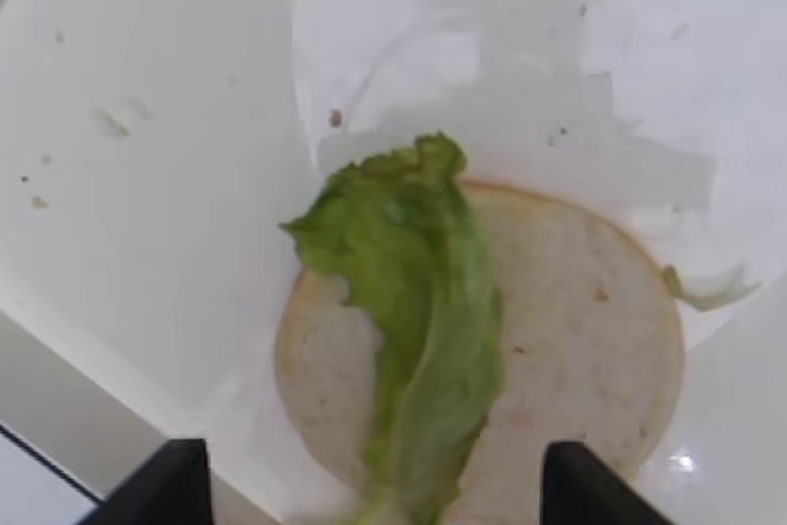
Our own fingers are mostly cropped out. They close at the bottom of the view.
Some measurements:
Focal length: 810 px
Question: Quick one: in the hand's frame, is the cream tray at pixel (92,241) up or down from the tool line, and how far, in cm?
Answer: 0.8 cm up

